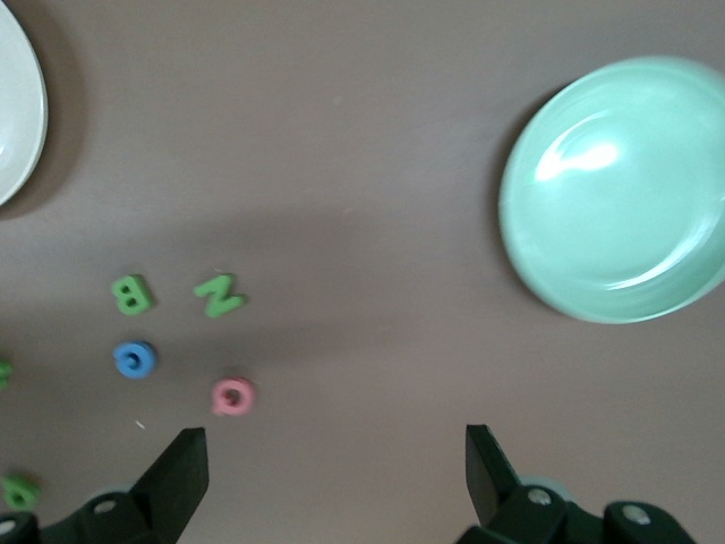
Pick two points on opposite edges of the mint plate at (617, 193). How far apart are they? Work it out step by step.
Actual span ≈ 19.8 cm
Edges: (611, 64), (611, 323)
Span in pixels = 323 - 64 = 259 px
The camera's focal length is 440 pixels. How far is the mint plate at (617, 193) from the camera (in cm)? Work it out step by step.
Distance = focal length · actual span / span in pixels = 440 · 19.8 / 259 = 33.6 cm
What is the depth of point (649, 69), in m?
0.321
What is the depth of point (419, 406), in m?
0.389
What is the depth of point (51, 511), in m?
0.412
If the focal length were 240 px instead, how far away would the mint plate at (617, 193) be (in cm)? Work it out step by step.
Distance = focal length · actual span / span in pixels = 240 · 19.8 / 259 = 18.3 cm
